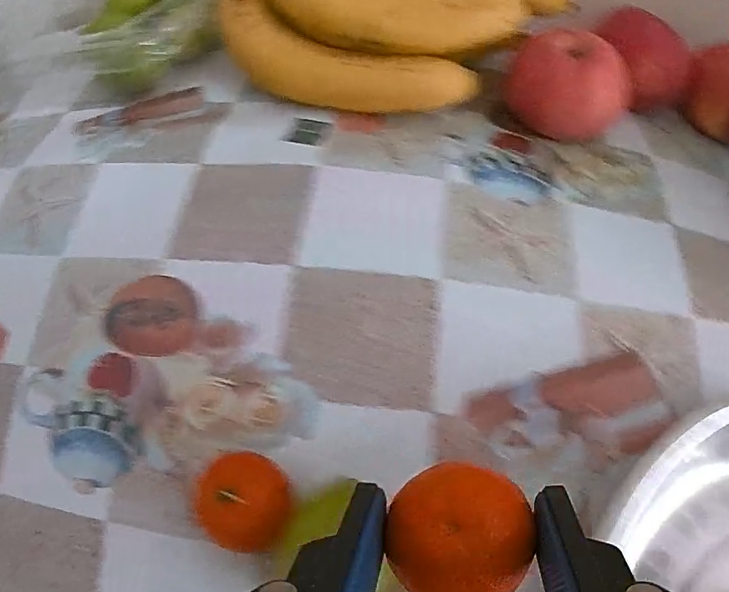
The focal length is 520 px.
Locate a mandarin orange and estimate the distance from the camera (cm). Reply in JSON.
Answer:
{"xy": [461, 533], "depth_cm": 9.8}

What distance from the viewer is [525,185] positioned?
264 mm

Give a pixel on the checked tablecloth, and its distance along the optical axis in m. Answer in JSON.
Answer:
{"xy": [378, 242], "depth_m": 0.241}

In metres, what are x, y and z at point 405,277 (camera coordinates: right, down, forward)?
(0.018, -0.008, 0.232)

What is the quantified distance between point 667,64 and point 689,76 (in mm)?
26

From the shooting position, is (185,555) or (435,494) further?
(185,555)

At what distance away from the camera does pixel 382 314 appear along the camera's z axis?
0.223 metres

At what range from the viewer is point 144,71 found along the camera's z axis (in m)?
0.287

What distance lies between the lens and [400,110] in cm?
28.0

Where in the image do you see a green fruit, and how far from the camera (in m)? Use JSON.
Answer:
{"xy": [320, 518], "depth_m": 0.154}

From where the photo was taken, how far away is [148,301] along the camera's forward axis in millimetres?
228

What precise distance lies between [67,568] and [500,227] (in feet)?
0.839

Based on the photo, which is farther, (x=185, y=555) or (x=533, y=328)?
(x=533, y=328)

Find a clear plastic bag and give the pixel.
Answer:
(135,26)

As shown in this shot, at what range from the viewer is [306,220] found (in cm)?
24.7

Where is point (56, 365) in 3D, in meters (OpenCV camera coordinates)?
(-0.149, 0.027, 0.213)

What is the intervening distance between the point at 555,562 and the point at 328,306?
157 millimetres

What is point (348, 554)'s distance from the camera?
8.4cm

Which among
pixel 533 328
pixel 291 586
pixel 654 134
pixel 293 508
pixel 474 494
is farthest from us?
pixel 654 134

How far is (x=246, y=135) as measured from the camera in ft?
0.918

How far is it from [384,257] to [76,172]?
196 mm
